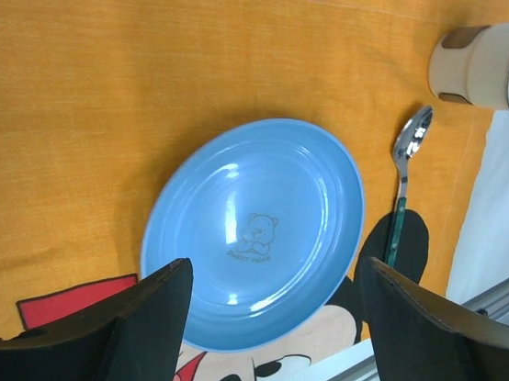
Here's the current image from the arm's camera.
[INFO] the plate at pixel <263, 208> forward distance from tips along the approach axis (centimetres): 11.6
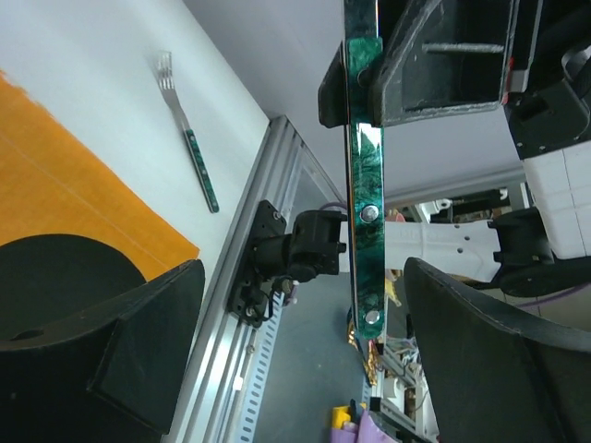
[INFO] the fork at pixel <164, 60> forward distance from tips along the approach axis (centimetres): 38.3
